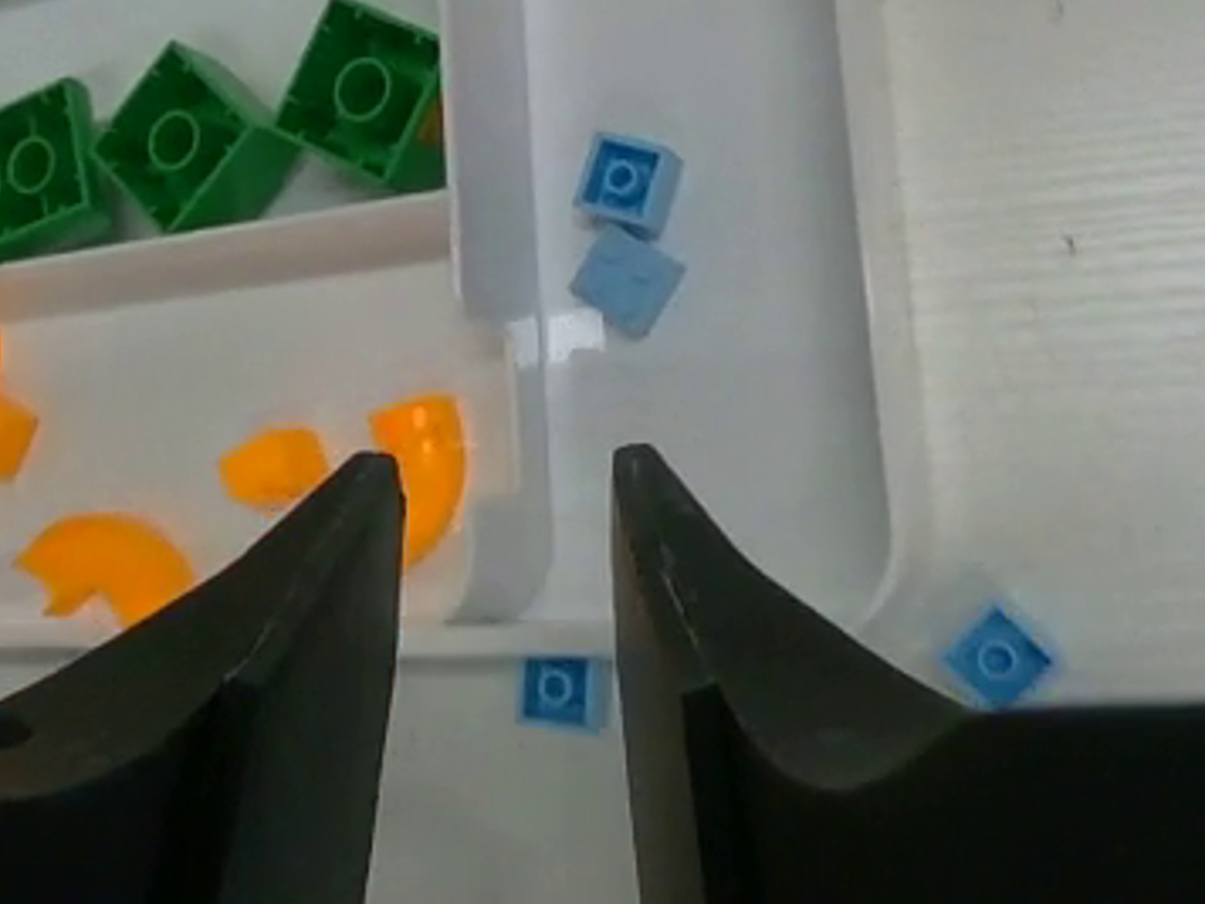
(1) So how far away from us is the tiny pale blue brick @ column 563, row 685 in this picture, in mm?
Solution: 253
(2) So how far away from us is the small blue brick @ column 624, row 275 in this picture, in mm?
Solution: 258
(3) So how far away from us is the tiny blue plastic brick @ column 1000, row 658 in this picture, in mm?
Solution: 227
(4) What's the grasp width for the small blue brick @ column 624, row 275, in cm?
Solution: 1.8
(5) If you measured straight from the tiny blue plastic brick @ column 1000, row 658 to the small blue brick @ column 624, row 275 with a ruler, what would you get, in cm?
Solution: 9.6
